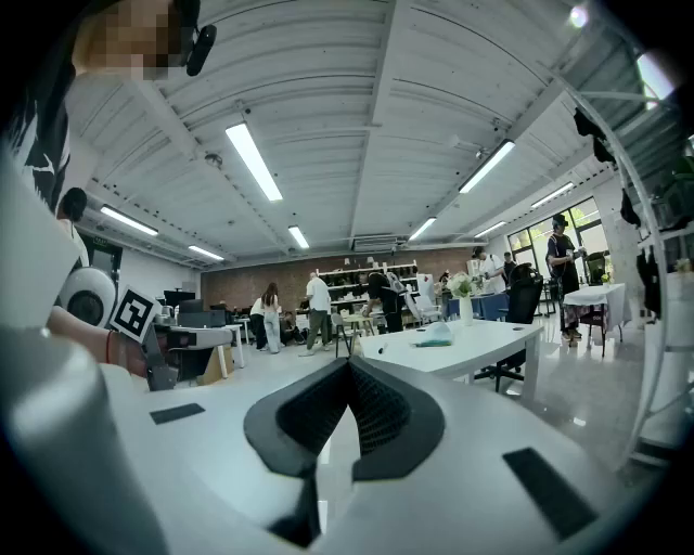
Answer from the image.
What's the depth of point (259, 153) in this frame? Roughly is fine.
1.3 m
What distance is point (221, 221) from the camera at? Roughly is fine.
2.9 m
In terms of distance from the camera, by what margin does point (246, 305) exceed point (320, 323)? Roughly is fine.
1.5 m
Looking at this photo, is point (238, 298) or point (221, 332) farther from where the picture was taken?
Point (238, 298)
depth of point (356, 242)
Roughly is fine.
4.7 m
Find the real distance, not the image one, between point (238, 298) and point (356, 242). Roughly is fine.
4.1 m
